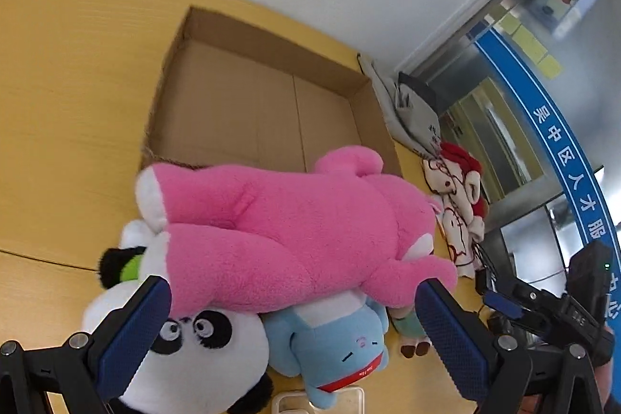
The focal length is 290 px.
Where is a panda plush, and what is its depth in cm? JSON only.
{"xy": [204, 366], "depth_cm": 15.9}
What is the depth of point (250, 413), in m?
0.18
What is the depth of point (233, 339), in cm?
18.1
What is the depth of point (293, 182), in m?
0.25
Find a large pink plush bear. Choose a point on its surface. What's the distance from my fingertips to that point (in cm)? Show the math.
Where the fingertips would meet: pixel (288, 260), depth ≈ 13.1 cm
Large pink plush bear: pixel (243, 239), depth ≈ 20.0 cm
Ahead = object depth - fingertip depth = 20.0 - 13.1 = 6.9 cm
Right of the fingertips ≈ -3.1 cm
Down from the fingertips ≈ 0.4 cm
Total distance = sqrt(ahead^2 + right^2 + down^2) = sqrt(6.9^2 + (-3.1)^2 + 0.4^2) = 7.6 cm
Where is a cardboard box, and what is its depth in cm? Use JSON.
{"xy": [243, 95], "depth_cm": 47.4}
